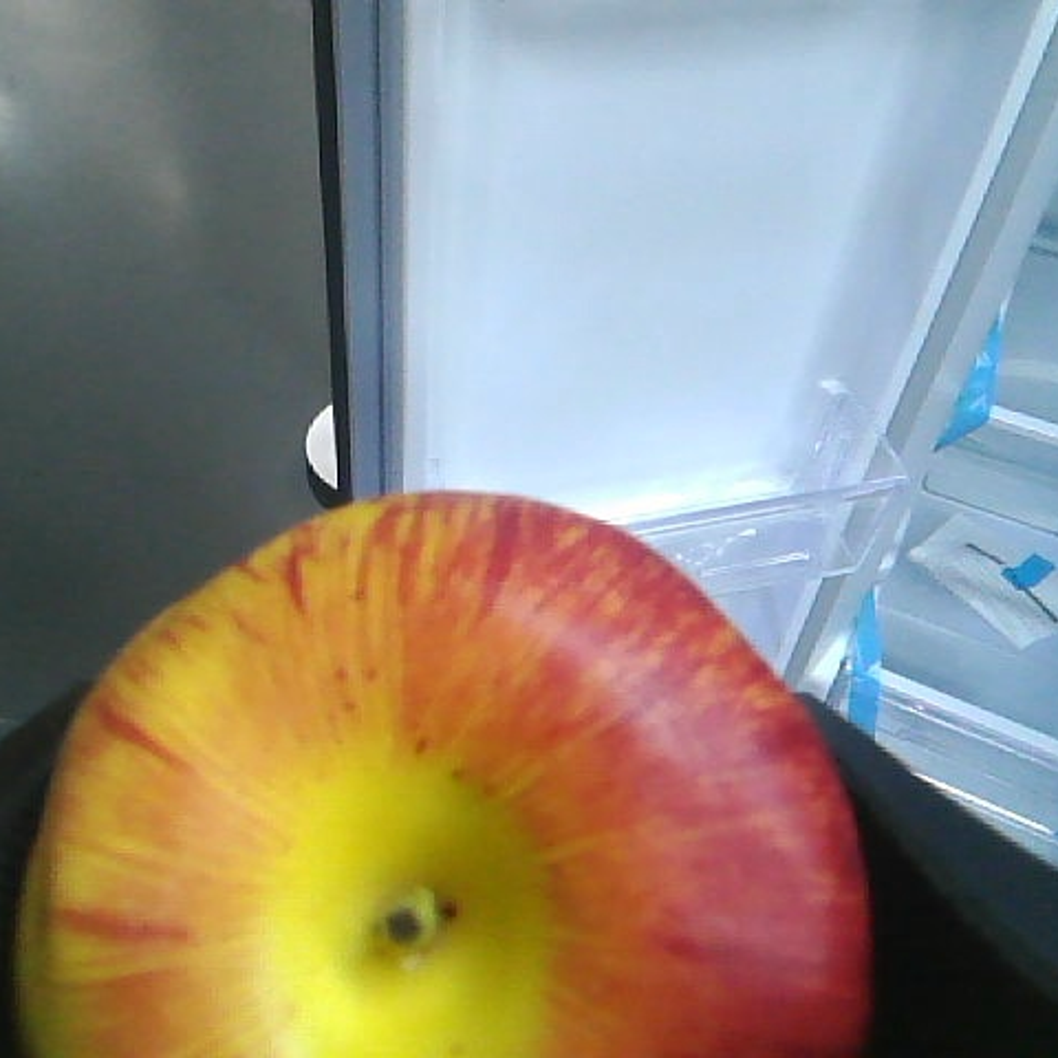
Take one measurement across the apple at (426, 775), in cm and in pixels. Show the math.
Real size ≈ 6.4 cm
Opposite edges: (54, 775), (836, 775)
Size in the image = 836 − 54 = 782 px
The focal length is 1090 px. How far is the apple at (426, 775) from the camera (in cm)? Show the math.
Depth = focal length × real size ÷ size in the image = 1090 × 6.4 ÷ 782 = 8.9 cm
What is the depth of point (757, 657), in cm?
9.6
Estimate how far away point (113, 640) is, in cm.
149.1
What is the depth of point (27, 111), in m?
2.63
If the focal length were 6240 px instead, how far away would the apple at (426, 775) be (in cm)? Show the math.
Depth = focal length × real size ÷ size in the image = 6240 × 6.4 ÷ 782 = 51.1 cm
